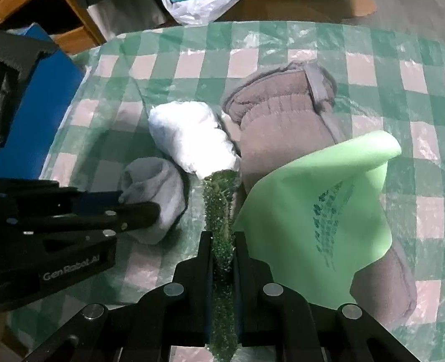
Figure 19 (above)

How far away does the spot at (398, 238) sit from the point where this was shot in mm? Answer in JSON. {"estimate_mm": 163}
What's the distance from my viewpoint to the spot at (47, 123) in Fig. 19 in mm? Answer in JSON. {"estimate_mm": 256}
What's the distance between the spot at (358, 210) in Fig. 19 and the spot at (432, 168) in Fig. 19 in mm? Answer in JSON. {"estimate_mm": 105}
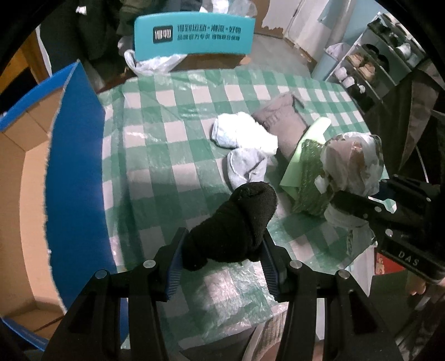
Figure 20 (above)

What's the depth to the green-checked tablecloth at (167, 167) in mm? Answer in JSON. {"estimate_mm": 202}
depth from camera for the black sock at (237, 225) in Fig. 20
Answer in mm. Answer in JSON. {"estimate_mm": 101}
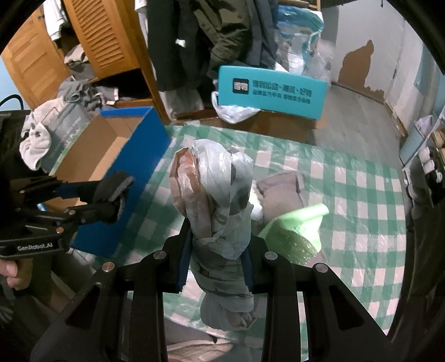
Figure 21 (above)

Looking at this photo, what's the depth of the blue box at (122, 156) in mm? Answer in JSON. {"estimate_mm": 264}
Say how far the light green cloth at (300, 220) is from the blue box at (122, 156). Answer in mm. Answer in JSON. {"estimate_mm": 303}
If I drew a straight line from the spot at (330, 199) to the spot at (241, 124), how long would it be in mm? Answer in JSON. {"estimate_mm": 418}
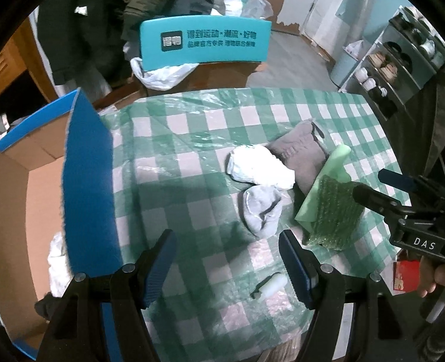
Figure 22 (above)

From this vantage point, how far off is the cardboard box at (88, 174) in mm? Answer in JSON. {"estimate_mm": 146}
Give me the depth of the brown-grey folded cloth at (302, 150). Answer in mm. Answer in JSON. {"estimate_mm": 226}
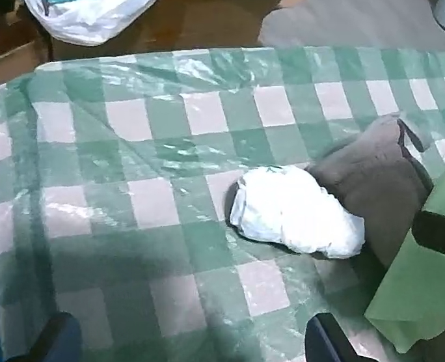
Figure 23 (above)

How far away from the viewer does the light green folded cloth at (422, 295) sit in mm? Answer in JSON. {"estimate_mm": 231}
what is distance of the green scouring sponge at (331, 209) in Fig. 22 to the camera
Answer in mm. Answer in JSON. {"estimate_mm": 196}
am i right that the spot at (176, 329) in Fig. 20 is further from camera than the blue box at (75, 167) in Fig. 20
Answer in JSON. {"estimate": true}
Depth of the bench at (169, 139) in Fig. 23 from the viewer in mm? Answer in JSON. {"estimate_mm": 285}
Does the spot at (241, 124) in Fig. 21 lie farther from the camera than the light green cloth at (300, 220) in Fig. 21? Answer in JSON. {"estimate": true}
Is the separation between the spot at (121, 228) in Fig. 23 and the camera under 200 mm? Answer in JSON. {"estimate": false}
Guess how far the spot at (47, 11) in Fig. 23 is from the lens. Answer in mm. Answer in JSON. {"estimate_mm": 411}
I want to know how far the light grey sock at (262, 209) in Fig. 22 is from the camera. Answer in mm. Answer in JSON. {"estimate_mm": 202}
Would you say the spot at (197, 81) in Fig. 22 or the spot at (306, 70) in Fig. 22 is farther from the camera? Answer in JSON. {"estimate": "spot at (306, 70) in Fig. 22"}
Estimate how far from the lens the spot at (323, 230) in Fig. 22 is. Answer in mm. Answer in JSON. {"estimate_mm": 208}
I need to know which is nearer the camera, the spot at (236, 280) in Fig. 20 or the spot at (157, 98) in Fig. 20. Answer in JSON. {"estimate": "spot at (236, 280) in Fig. 20"}
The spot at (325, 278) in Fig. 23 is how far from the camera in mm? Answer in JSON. {"estimate_mm": 268}
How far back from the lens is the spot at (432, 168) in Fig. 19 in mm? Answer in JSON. {"estimate_mm": 168}
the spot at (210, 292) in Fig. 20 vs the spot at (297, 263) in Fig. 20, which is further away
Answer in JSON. {"estimate": "spot at (210, 292) in Fig. 20"}
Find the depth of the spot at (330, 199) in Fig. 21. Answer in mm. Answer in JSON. {"estimate_mm": 283}
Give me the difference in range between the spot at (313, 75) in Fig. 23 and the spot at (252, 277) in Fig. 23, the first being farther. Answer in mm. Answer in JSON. {"estimate_mm": 84}
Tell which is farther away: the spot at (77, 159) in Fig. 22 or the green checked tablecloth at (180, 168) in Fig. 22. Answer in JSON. {"estimate": "green checked tablecloth at (180, 168) in Fig. 22"}
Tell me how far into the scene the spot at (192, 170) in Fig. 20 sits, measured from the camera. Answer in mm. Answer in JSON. {"estimate_mm": 212}
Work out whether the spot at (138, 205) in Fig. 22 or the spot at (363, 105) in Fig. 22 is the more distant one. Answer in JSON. {"estimate": "spot at (363, 105) in Fig. 22"}
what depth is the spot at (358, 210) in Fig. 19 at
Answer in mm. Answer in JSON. {"estimate_mm": 145}
